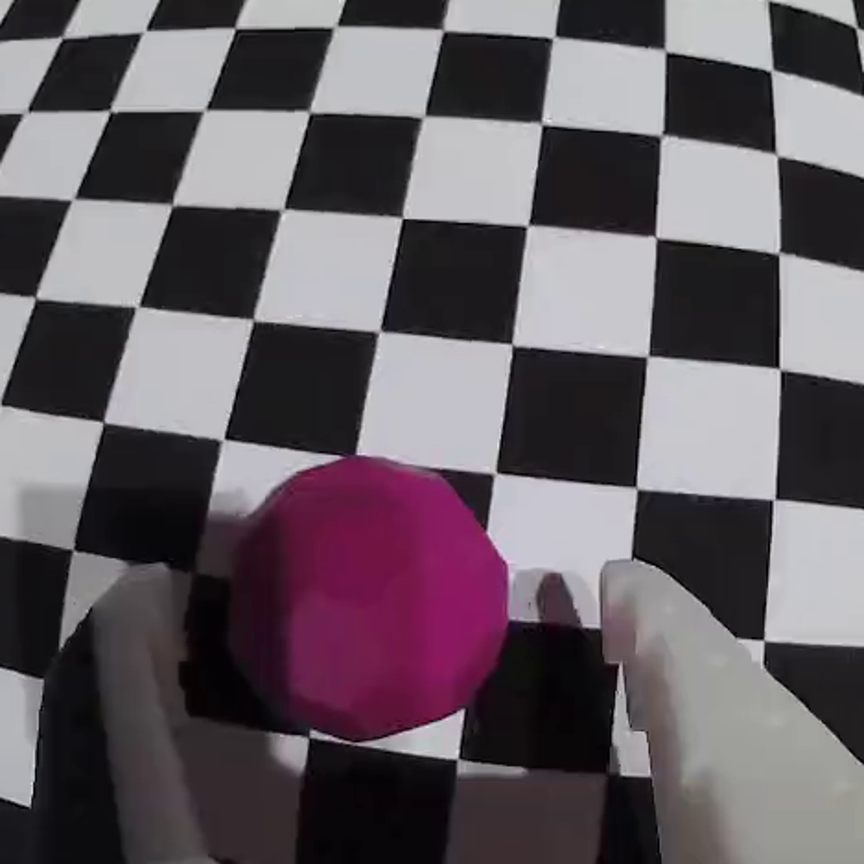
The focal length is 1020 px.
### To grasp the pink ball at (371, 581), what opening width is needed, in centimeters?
3.1

